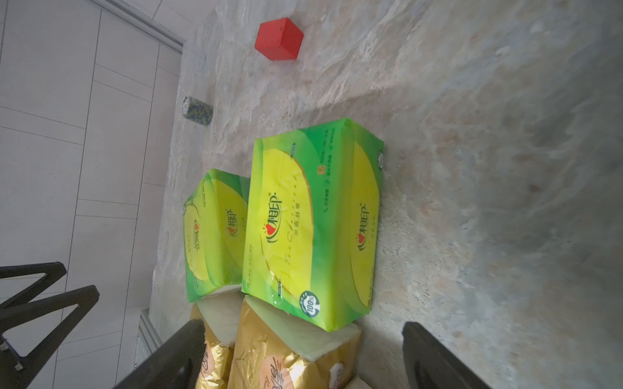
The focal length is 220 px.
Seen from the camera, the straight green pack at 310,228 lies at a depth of 6 inches.
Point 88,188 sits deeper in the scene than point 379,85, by 14 inches.
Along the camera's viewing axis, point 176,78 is 27 inches out.
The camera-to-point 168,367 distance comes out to 3 inches.
